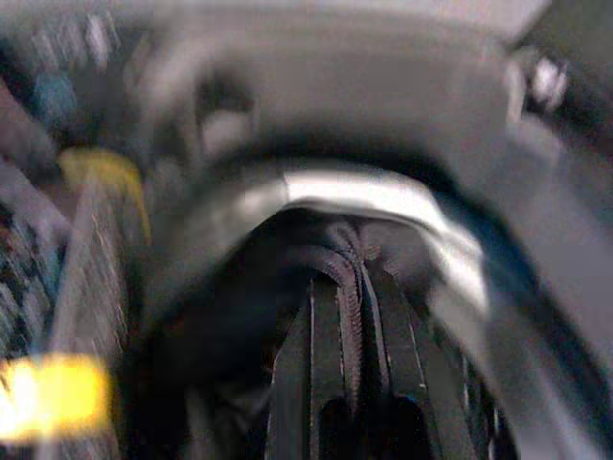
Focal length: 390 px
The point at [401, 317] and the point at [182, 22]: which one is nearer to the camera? the point at [401, 317]
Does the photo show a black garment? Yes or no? yes
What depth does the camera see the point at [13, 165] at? 0.164 meters
